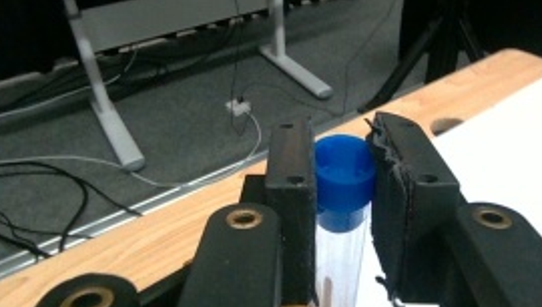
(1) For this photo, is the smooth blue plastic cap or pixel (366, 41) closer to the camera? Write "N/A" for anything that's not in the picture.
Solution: The smooth blue plastic cap
